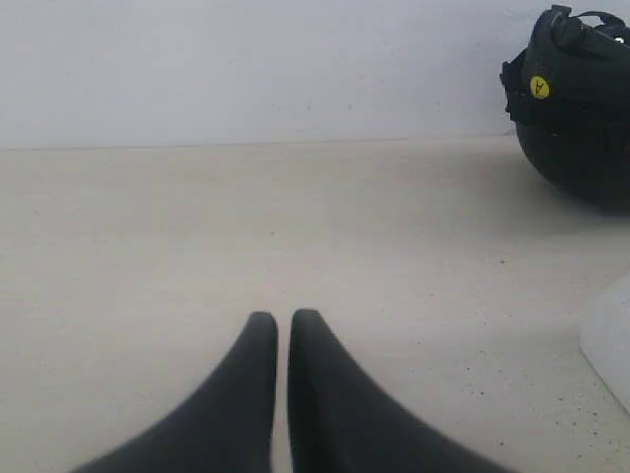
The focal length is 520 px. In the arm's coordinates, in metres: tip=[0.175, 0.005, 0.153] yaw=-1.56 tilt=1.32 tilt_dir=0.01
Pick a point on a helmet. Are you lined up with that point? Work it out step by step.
Helmet: pixel (567, 85)
Where the gripper would land, going straight down: below the picture
Error right in the picture ≈ 0.233 m
Error up in the picture ≈ 0.352 m
Picture right, in the arm's axes = (cos(yaw), sin(yaw)) = (cos(-1.56), sin(-1.56)) = (0.011, -1.000)
Picture up, in the arm's axes = (-sin(yaw), cos(yaw)) = (1.000, 0.011)
Move = error right × picture right + error up × picture up = 0.233 × (0.011, -1.000) + 0.352 × (1.000, 0.011) = (0.355, -0.229) m
New position = tip + move = (0.175, 0.005) + (0.355, -0.229) = (0.530, -0.224) m
Distance to move = √(0.355² + (-0.229)²) = 0.422 m
Lined up (within 0.02 m)? 0.422 ≥ 0.02, so no
